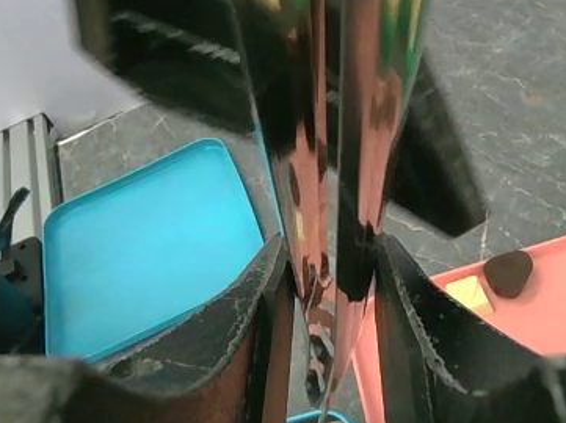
Operator: If the blue lid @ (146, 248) is the target, is a leftward correction in the camera view the wrong move?
Robot: no
Operator: Laying a cloth over one half of the frame, right or left, which half leaves the blue lid uncovered?
Robot: right
